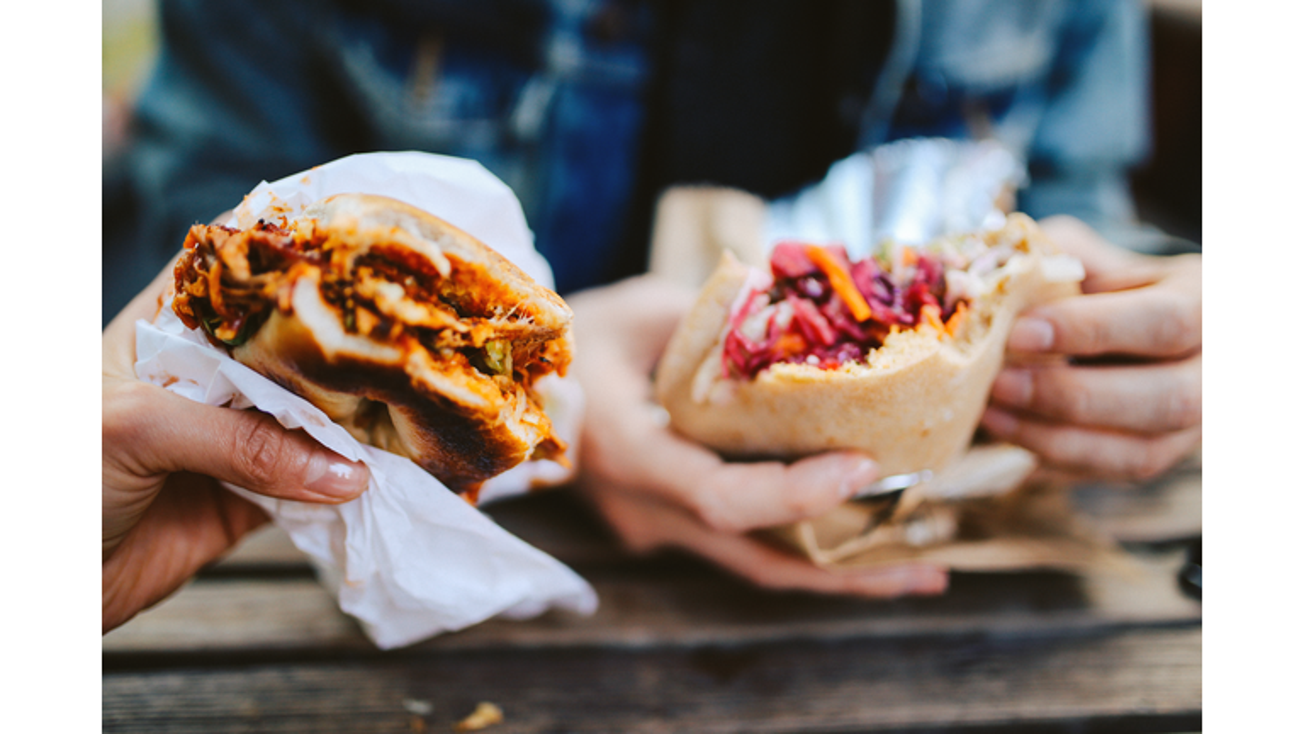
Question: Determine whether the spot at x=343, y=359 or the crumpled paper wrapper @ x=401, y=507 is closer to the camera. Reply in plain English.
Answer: In this photo, of the spot at x=343, y=359 and the crumpled paper wrapper @ x=401, y=507, the one closer to the camera is the spot at x=343, y=359.

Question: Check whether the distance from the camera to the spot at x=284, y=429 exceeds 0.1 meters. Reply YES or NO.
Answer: YES

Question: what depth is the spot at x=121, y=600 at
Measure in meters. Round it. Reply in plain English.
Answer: The depth of the spot at x=121, y=600 is 0.23 meters.

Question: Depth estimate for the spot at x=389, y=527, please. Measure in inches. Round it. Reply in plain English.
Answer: In camera coordinates, the spot at x=389, y=527 has a depth of 9 inches.

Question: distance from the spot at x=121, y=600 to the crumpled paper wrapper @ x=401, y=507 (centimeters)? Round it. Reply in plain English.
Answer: Taking depth into account, the spot at x=121, y=600 and the crumpled paper wrapper @ x=401, y=507 are 10 centimeters apart.

